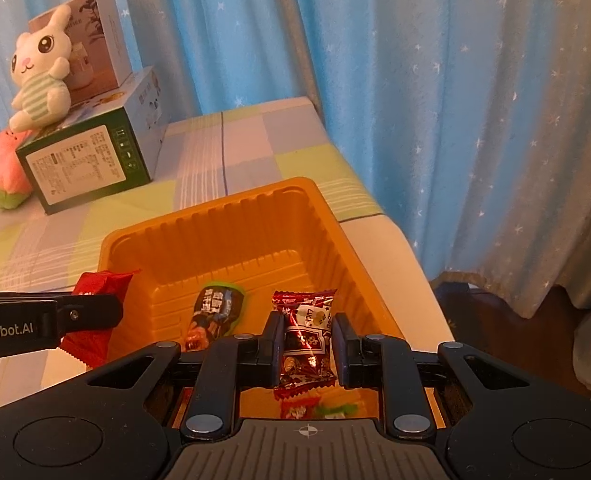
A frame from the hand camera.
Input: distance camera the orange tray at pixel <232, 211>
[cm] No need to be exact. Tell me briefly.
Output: Looks like 33 centimeters.
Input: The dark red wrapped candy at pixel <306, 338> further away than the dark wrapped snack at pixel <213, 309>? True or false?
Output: False.
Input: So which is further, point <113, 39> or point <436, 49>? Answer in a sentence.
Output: That's point <436, 49>.
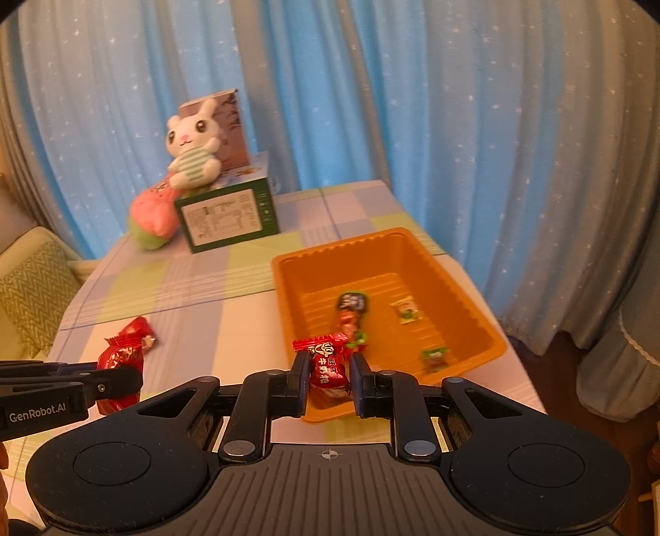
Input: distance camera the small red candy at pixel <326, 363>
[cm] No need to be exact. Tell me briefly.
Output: Looks like 14 centimeters.
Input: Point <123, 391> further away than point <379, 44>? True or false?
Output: False.
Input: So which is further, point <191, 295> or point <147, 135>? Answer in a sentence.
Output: That's point <147, 135>.
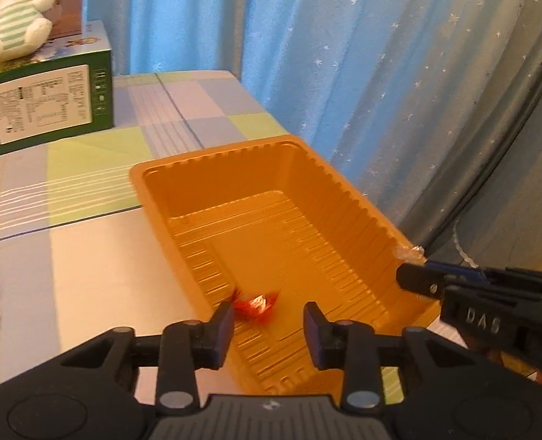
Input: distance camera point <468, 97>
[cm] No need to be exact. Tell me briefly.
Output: Looks like 79 centimeters.
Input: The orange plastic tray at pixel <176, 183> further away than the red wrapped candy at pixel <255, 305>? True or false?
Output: True.
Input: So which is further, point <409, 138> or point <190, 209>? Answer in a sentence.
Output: That's point <409, 138>.
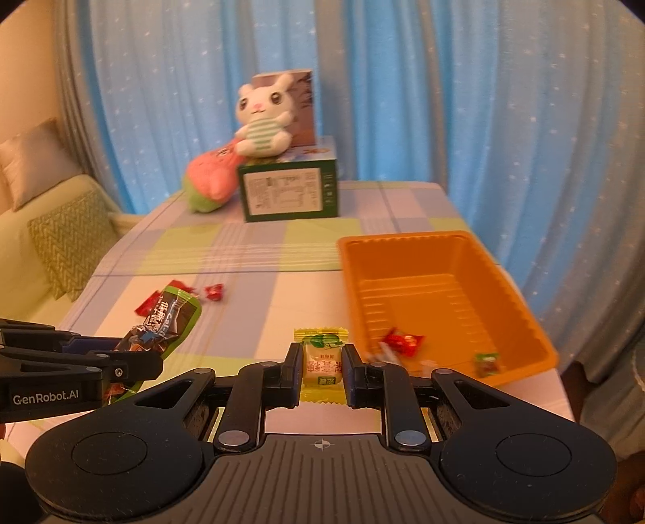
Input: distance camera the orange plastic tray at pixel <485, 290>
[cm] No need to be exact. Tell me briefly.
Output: Looks like 37 centimeters.
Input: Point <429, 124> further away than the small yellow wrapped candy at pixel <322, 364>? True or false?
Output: True.
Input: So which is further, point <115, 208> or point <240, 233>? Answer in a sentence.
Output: That's point <115, 208>.
